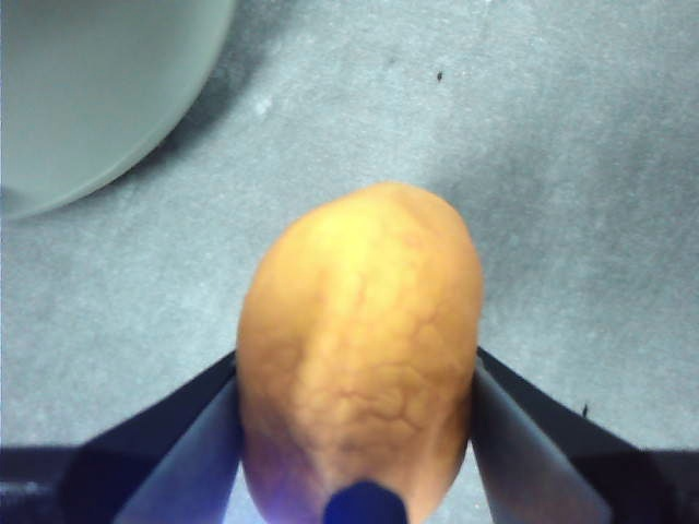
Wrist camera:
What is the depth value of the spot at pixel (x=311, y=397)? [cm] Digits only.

8.4

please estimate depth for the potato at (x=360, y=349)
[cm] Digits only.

8.5

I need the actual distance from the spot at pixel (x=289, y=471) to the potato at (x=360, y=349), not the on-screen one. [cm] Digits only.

2.6

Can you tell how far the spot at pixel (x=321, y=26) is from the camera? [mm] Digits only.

246

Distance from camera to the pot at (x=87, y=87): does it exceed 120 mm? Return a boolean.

True

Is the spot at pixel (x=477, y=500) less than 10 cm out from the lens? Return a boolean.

False

